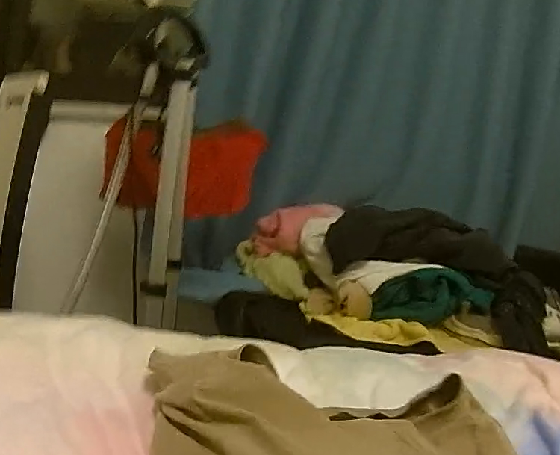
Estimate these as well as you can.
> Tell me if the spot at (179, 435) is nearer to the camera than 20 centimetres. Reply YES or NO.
NO.
